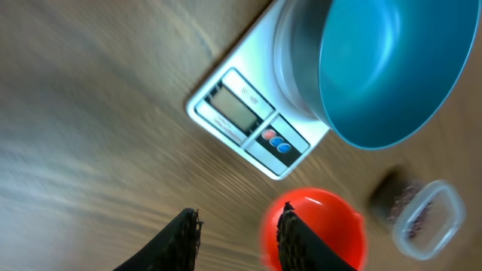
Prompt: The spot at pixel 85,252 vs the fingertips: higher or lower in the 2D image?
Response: lower

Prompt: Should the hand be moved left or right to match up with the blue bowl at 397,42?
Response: right

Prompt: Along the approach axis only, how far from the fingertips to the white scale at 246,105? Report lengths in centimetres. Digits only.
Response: 16.3

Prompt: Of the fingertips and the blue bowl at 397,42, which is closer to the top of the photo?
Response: the blue bowl at 397,42

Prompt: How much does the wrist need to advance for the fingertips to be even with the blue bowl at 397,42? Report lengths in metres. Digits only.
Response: 0.201

